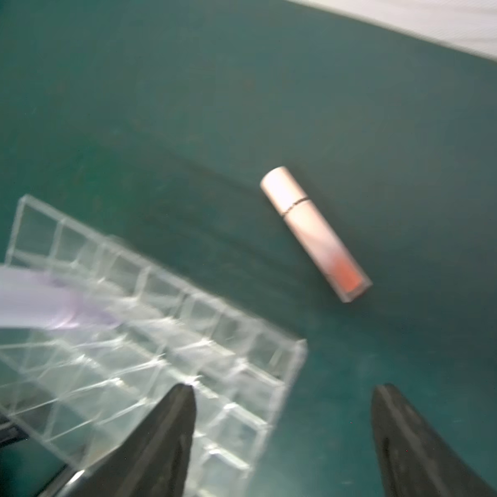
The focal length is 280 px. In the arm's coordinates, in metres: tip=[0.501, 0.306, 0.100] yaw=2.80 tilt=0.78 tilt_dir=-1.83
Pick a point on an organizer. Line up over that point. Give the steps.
Organizer: at (126, 370)
Where the gripper would land: (289, 375)
Offset right in the image: about -0.103 m
Offset up in the image: about 0.001 m
Image right, in the arm's axes = (cos(yaw), sin(yaw)) = (cos(2.80), sin(2.80)) = (-0.942, 0.335)
Image up, in the arm's axes = (-sin(yaw), cos(yaw)) = (-0.335, -0.942)
Move = offset right * image right + offset up * image up = -0.103 * (-0.942, 0.335) + 0.001 * (-0.335, -0.942) = (0.097, -0.035) m
Target = tip + move = (0.501, 0.306) + (0.097, -0.035) = (0.598, 0.271) m
Distance to move = sqrt(0.097^2 + (-0.035)^2) = 0.103 m
Already lined up (within 0.02 m)? 0.103 >= 0.02, so no
